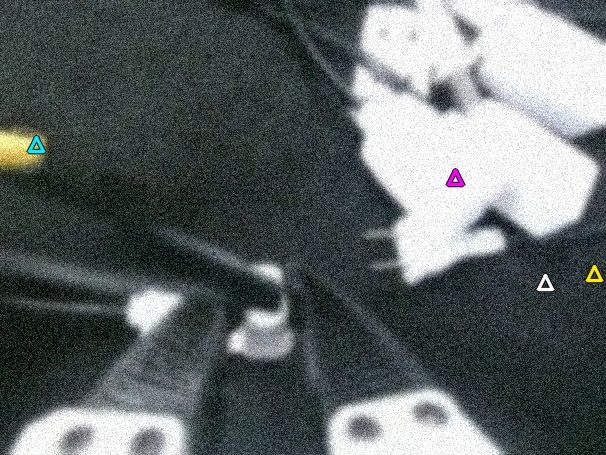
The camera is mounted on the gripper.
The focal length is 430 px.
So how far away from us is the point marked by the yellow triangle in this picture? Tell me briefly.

15.6 centimeters.

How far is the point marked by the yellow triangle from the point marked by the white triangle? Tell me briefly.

It comes to 1.7 centimeters.

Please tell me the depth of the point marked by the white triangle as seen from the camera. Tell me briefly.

Depth: 15.6 centimeters.

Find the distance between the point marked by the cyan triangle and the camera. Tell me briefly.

Around 15.6 centimeters.

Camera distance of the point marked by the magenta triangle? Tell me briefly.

14.6 centimeters, roughly.

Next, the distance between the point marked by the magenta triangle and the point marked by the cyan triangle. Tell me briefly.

Straight line: 14.9 centimeters.

